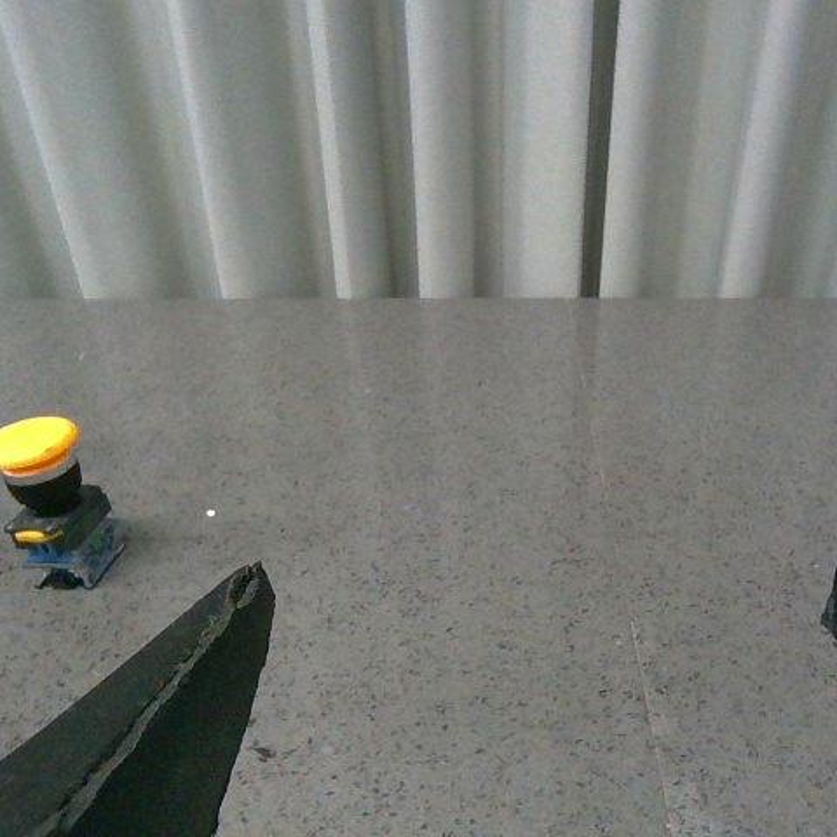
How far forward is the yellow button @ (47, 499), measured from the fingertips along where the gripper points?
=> About 0.176 m, forward only.
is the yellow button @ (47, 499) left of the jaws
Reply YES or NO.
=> YES
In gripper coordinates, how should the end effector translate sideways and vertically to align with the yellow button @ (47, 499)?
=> Shift 0.201 m to the left and 0.114 m down.
